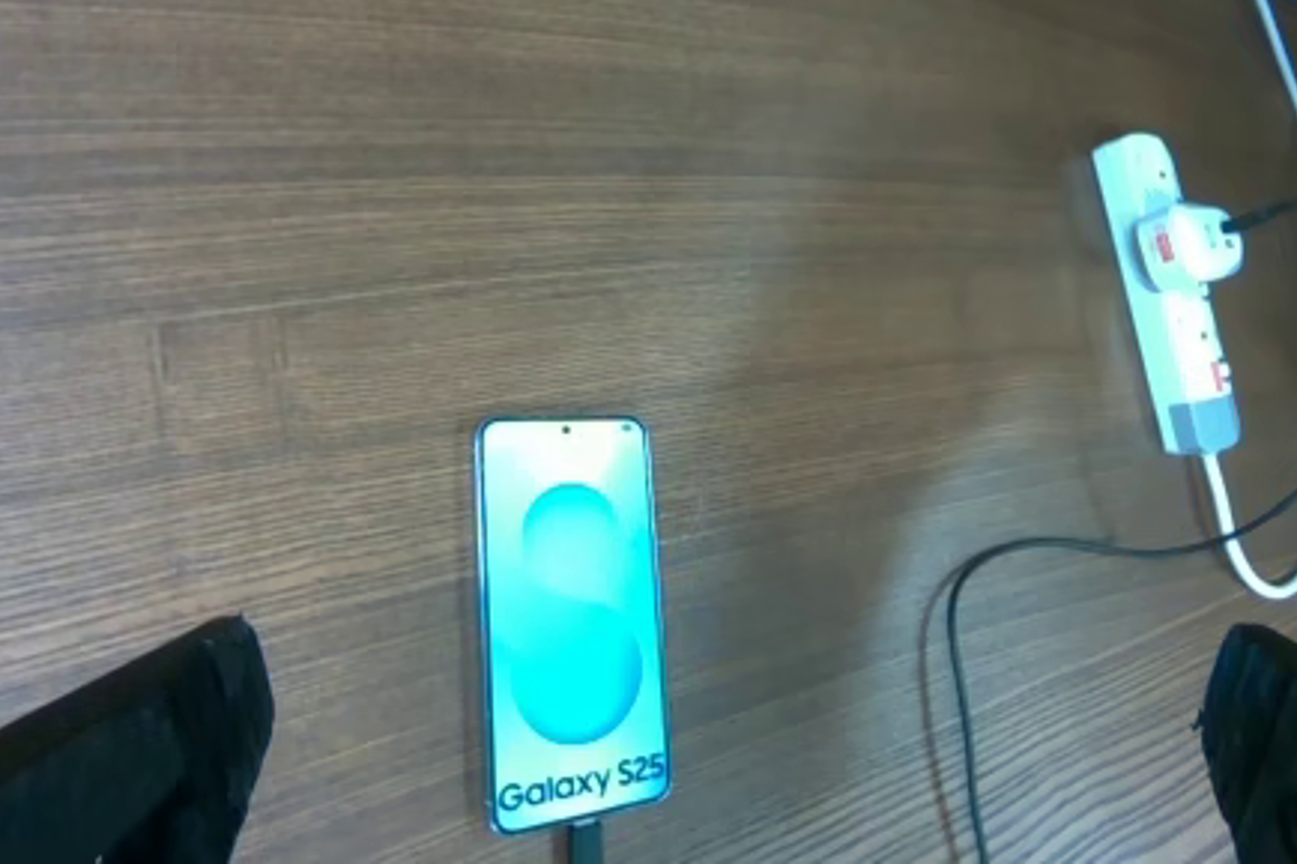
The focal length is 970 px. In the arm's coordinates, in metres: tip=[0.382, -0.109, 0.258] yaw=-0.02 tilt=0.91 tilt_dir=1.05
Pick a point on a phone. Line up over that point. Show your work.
Phone: pixel (566, 515)
Where the gripper would land: (304, 642)
Gap right in the image ≈ 0.085 m
Gap up in the image ≈ 0.048 m
Image right, in the arm's axes = (cos(yaw), sin(yaw)) = (cos(-0.02), sin(-0.02)) = (1.000, -0.020)
Image up, in the arm's axes = (-sin(yaw), cos(yaw)) = (0.020, 1.000)
Move = gap right × image right + gap up × image up = 0.085 × (1.000, -0.020) + 0.048 × (0.020, 1.000) = (0.086, 0.046) m
Goal = tip + move = (0.382, -0.109) + (0.086, 0.046) = (0.468, -0.063) m
Length of the move = √(0.086² + 0.046²) = 0.098 m
Lined up already (within 0.02 m)? 0.098 ≥ 0.02, so no
